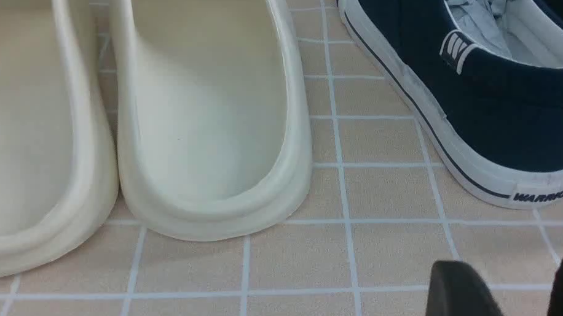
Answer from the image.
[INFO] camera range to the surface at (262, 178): 25.8 cm
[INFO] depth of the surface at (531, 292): 24.2 cm
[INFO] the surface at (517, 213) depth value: 27.5 cm
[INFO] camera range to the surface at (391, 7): 31.7 cm
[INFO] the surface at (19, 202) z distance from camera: 24.7 cm
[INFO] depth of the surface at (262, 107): 29.2 cm
